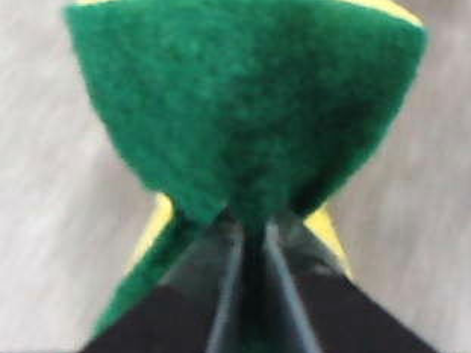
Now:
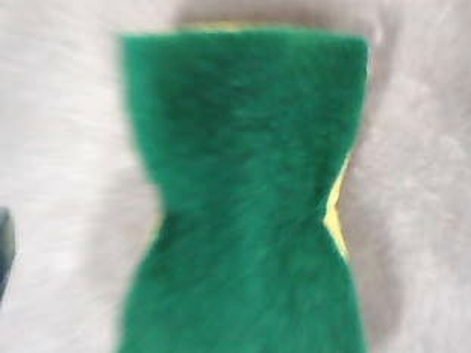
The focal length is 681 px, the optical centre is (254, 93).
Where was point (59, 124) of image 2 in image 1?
out of view
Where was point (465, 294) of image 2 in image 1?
[458, 302]
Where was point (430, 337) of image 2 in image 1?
hidden
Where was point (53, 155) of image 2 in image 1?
out of view
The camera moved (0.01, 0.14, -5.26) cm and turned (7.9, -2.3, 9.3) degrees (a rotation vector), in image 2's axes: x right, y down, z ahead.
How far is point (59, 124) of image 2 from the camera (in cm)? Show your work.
In image 1: out of view, so can't triangulate
Estimated depth ≈ 21.5 cm
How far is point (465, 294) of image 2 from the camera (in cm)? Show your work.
In image 1: (458, 302)
Lens distortion: small
With the camera's turn undone = (458, 302) rotated by (-7.9, 2.3, -9.3) degrees = (541, 372)
Shift in y = 372 - 294 = 78 px
Pixels from centre = 372 - 93 = 279 px
Depth = (focal length * move down - pixels from centre * move ahead) / shift = (681 * 0.14 - 279 * (-5.26)) / 78 = (95.34 - (-1467.54)) / 78 = 1562.88 / 78 = 20.0 cm
